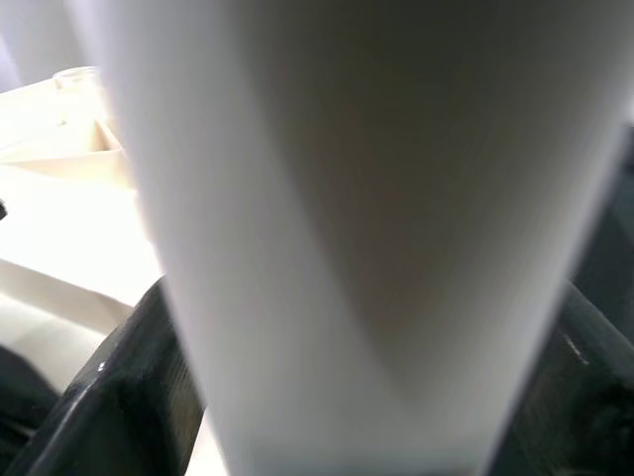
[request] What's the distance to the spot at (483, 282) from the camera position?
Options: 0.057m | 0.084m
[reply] 0.057m
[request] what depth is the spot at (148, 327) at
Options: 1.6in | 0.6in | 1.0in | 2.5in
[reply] 2.5in
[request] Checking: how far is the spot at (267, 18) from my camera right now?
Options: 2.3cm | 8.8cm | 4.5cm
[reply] 4.5cm
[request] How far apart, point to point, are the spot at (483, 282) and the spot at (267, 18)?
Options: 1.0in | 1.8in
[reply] 1.8in
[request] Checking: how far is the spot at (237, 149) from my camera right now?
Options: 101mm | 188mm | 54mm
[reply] 54mm
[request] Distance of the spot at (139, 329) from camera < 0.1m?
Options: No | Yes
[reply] Yes
